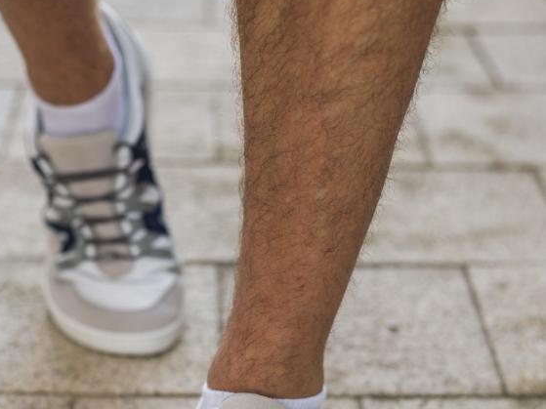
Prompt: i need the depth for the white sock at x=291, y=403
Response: 82.2 cm.

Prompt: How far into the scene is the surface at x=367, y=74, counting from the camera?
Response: 72.4 cm.

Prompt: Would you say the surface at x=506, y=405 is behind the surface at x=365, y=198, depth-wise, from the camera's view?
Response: Yes.

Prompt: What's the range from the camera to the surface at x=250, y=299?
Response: 80.6 cm.

